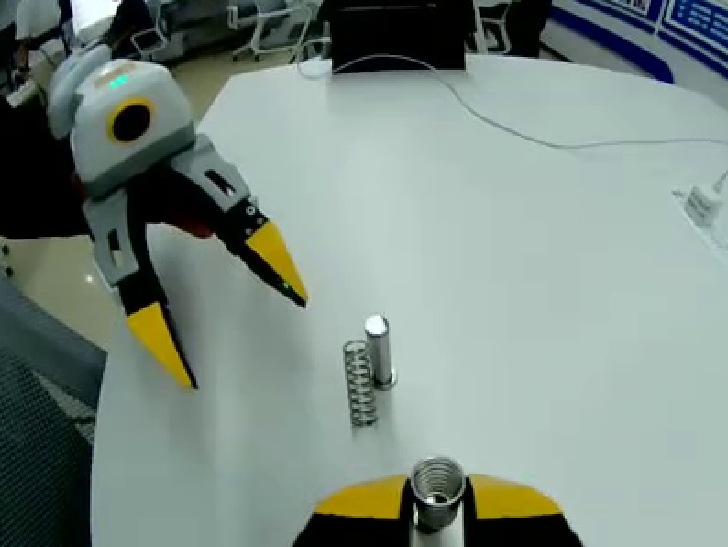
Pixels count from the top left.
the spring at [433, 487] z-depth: 11.7 centimetres
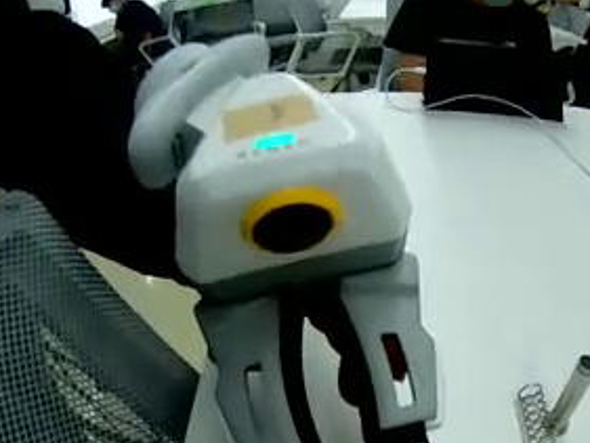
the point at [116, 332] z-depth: 23.7 centimetres
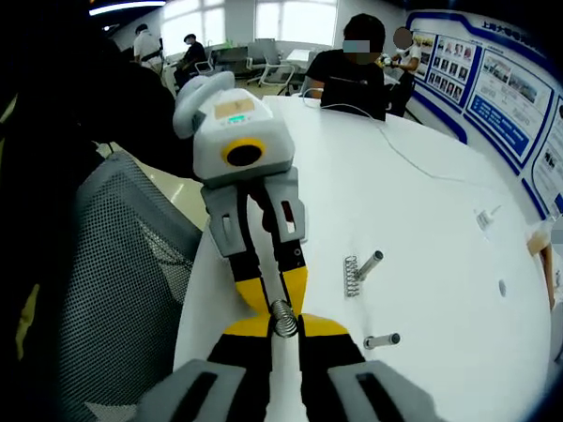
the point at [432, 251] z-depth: 25.2 centimetres
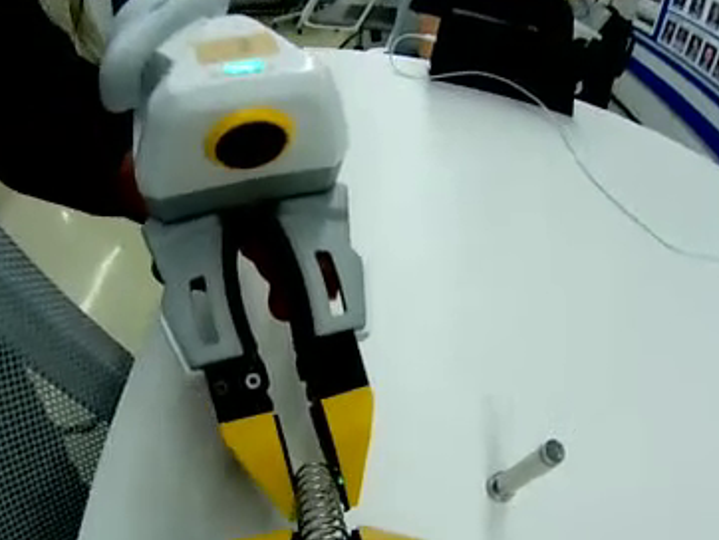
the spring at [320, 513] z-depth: 11.8 centimetres
